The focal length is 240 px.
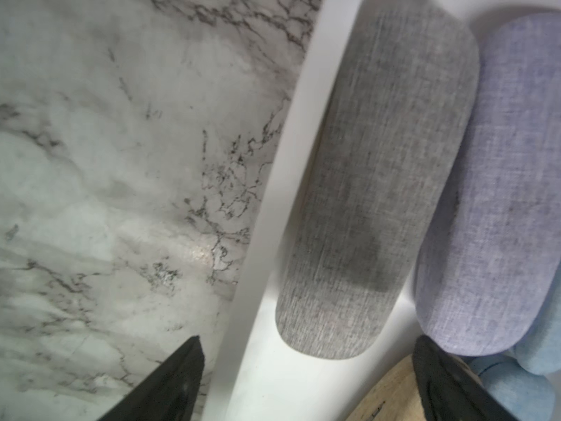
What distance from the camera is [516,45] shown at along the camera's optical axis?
0.263 feet

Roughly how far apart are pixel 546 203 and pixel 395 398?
0.432ft

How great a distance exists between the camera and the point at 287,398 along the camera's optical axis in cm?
17.0

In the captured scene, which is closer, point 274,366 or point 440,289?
point 440,289

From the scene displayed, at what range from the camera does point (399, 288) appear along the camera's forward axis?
0.357ft

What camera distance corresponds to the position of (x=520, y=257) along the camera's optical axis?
0.100m

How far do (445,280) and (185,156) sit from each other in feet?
0.466

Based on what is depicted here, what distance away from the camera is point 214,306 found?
0.152 meters

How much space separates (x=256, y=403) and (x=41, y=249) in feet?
0.528

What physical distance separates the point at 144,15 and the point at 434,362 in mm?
173

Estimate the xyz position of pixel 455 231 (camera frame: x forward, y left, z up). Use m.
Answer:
(0.098, -0.079, -0.009)

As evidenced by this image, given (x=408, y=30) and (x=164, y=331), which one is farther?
(x=164, y=331)

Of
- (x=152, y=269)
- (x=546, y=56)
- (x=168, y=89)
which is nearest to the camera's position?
(x=546, y=56)

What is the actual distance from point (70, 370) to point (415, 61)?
24.8 centimetres

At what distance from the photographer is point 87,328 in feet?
0.507

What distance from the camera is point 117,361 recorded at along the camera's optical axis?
16.2 cm

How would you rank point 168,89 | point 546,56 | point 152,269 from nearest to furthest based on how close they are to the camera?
1. point 546,56
2. point 168,89
3. point 152,269

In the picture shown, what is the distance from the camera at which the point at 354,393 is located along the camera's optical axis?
16.7cm

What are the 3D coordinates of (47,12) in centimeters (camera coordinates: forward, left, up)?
(11.1, 9.8, 7.8)

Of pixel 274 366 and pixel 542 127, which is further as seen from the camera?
pixel 274 366

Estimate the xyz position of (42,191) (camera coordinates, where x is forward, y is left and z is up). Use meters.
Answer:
(0.132, 0.120, 0.009)

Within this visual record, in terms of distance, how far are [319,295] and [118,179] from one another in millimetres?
116

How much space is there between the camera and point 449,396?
6.5cm
